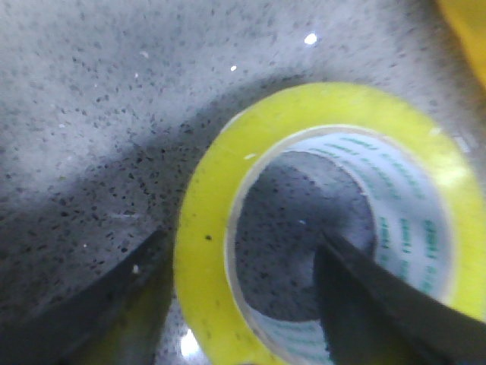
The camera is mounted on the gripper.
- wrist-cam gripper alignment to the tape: right 6.1cm, up 2.3cm
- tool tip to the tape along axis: 2.7cm
